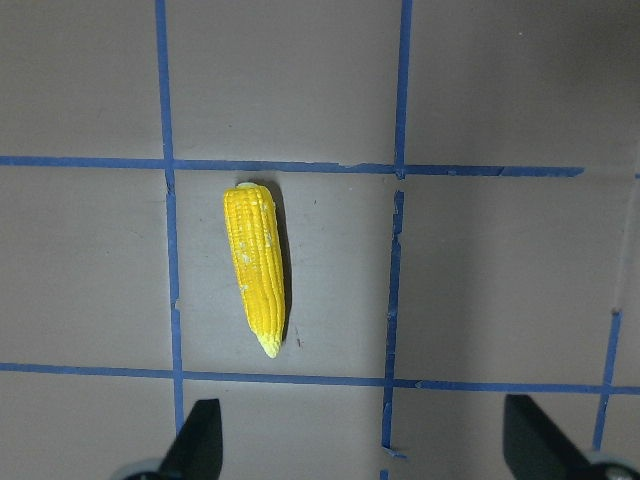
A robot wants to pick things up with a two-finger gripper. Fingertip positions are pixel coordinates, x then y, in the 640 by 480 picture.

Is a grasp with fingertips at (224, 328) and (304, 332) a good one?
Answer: No

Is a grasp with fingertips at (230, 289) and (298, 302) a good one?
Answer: Yes

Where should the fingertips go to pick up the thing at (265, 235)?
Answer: [[232, 275], [294, 267]]

